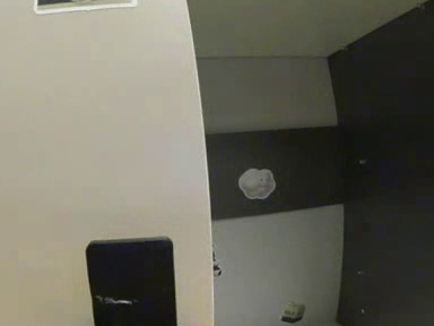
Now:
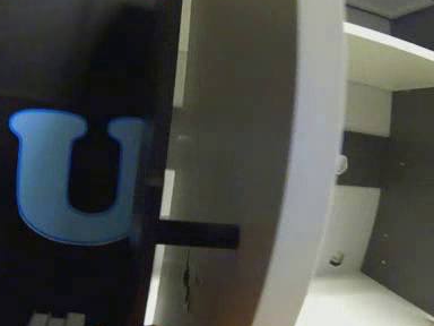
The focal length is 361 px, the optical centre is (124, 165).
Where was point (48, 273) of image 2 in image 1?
out of view
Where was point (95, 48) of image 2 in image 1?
out of view
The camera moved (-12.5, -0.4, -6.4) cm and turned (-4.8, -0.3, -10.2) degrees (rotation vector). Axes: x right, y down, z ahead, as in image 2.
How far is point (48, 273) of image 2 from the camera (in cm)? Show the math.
Match in image 1: out of view, so can't triangulate
Estimated depth: about 48.7 cm
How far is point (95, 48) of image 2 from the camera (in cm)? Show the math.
Match in image 1: out of view, so can't triangulate
Estimated depth: about 46.5 cm
